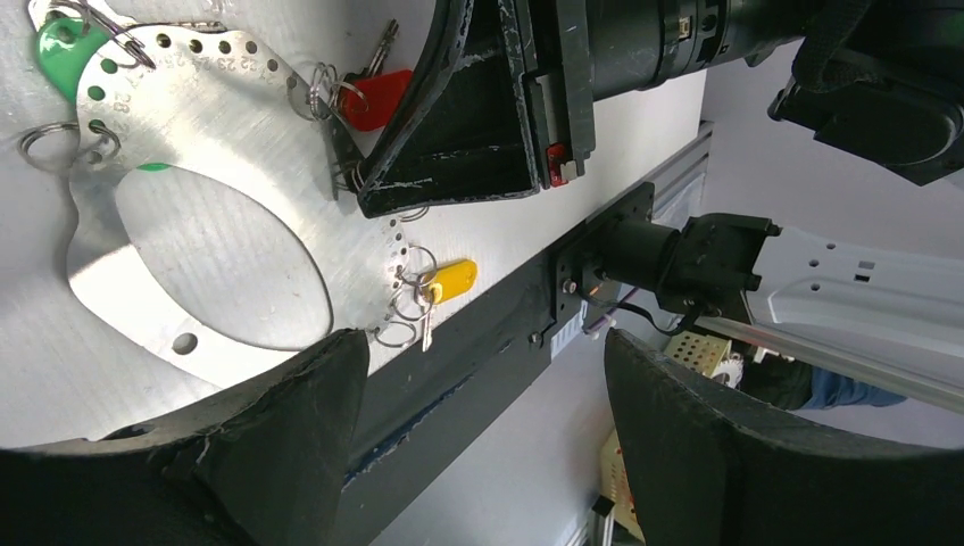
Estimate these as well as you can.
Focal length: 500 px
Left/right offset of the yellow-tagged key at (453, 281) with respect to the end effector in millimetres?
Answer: About 21 mm left.
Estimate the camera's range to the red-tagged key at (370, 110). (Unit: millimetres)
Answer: Estimated at 229 mm.
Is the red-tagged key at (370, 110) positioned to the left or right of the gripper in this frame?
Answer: Left, judging by the image.
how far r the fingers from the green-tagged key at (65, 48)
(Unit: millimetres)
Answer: About 149 mm.
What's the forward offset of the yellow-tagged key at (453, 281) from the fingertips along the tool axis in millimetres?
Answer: The yellow-tagged key at (453, 281) is 114 mm ahead.
